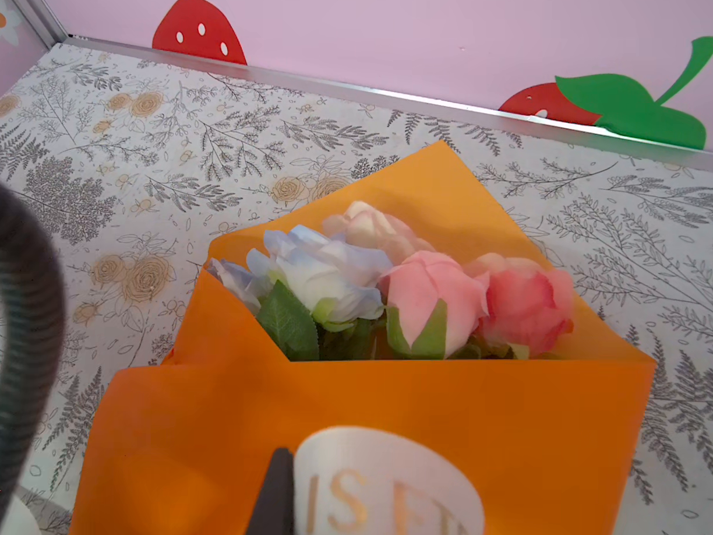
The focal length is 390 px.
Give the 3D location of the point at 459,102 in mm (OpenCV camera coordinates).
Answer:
(97, -152, 398)

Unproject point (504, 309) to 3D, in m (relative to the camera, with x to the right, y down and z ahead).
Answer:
(0.079, 0.021, 0.234)

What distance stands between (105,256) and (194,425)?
0.194 meters

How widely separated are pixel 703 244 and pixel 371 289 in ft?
0.764

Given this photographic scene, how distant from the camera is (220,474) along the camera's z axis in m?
0.207

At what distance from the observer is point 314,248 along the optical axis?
0.731 feet

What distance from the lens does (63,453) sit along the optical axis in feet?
0.821

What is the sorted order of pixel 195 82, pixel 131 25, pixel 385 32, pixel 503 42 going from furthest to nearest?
1. pixel 131 25
2. pixel 195 82
3. pixel 385 32
4. pixel 503 42

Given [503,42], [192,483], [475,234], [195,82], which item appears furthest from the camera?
[195,82]

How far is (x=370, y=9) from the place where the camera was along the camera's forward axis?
0.352 metres

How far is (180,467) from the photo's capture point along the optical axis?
8.23 inches

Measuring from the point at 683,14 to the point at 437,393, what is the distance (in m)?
0.288

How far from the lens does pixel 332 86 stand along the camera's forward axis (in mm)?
412

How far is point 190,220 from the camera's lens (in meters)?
0.334

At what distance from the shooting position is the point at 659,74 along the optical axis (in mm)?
323

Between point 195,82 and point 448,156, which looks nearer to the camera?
point 448,156

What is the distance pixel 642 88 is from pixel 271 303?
0.324 m

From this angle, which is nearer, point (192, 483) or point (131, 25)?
point (192, 483)

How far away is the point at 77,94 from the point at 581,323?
0.562 meters

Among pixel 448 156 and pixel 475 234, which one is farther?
pixel 448 156

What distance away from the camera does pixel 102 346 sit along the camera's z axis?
0.932 feet

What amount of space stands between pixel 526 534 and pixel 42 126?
0.564 metres

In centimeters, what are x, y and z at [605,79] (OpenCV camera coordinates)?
(19.1, -13.9, 33.8)
